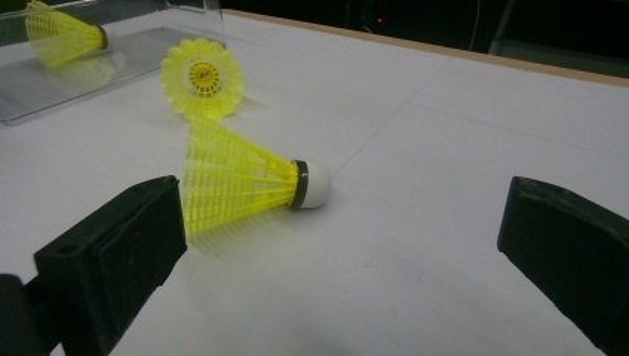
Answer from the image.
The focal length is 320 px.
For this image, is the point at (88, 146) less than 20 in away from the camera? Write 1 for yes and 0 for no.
1
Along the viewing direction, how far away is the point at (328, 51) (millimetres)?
It's about 399 mm away.
